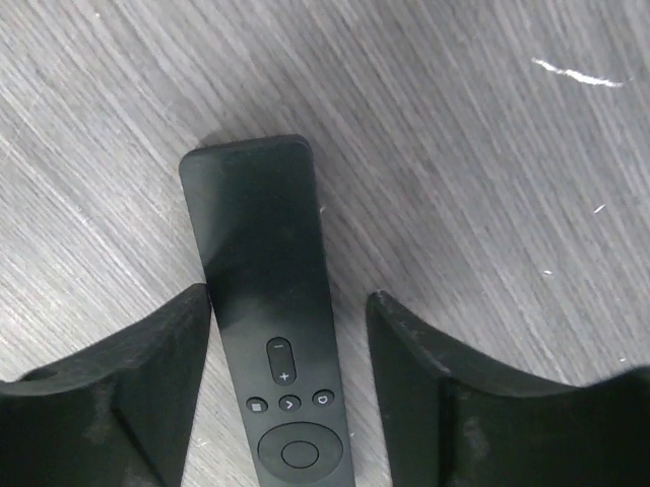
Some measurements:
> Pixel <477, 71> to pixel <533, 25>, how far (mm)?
17mm
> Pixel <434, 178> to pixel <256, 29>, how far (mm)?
67mm
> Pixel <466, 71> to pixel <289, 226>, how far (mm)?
66mm
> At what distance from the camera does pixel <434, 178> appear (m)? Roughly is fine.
0.14m
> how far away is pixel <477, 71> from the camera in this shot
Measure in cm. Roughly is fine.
12cm
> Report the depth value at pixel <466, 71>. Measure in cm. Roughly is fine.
12cm
